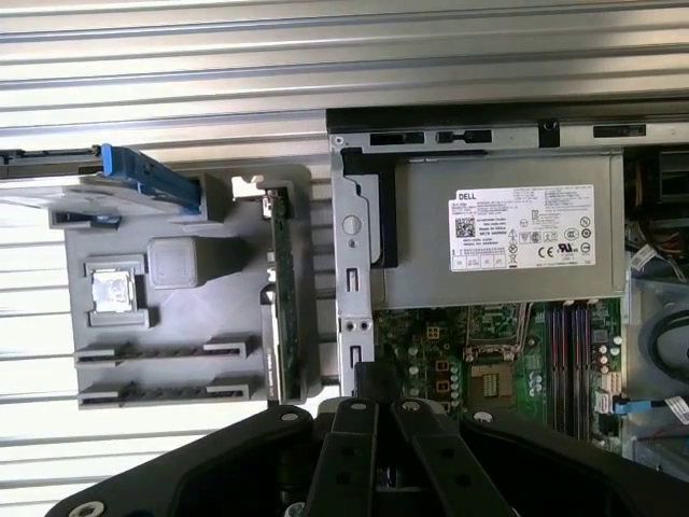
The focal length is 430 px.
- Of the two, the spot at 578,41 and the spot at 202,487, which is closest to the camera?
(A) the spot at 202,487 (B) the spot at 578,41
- (A) the spot at 202,487
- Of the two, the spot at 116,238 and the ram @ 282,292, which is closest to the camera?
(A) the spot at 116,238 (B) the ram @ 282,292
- (B) the ram @ 282,292
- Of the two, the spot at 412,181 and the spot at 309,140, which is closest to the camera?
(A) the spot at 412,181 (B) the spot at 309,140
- (A) the spot at 412,181
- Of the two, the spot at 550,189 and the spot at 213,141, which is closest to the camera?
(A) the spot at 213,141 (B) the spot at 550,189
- (B) the spot at 550,189
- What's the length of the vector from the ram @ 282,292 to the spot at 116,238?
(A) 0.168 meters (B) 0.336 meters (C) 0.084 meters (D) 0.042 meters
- (A) 0.168 meters
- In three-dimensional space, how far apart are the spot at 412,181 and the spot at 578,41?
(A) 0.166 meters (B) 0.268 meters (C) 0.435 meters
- (B) 0.268 meters
